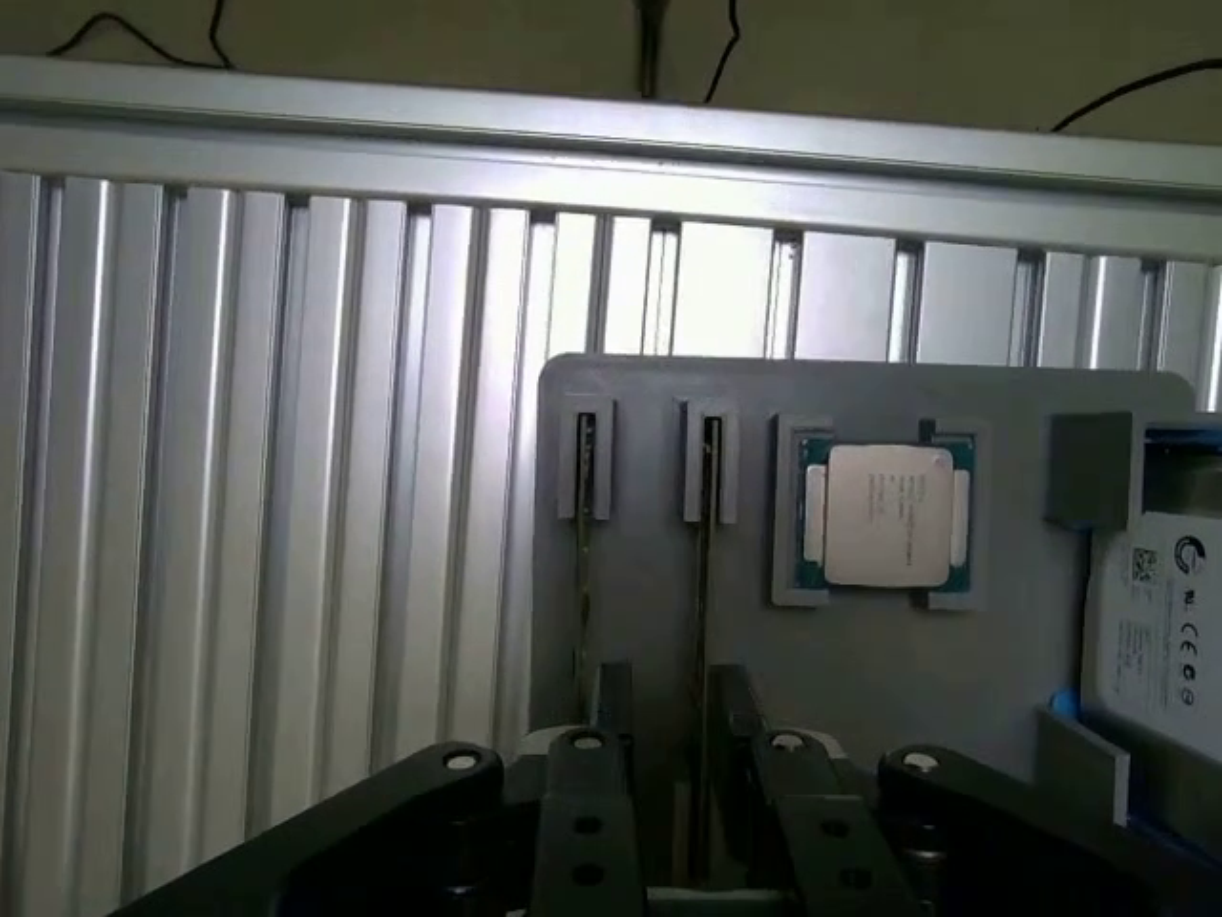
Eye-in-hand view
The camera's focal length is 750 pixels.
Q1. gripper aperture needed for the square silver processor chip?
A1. 4 centimeters

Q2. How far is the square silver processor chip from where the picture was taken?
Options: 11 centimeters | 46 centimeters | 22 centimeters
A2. 22 centimeters

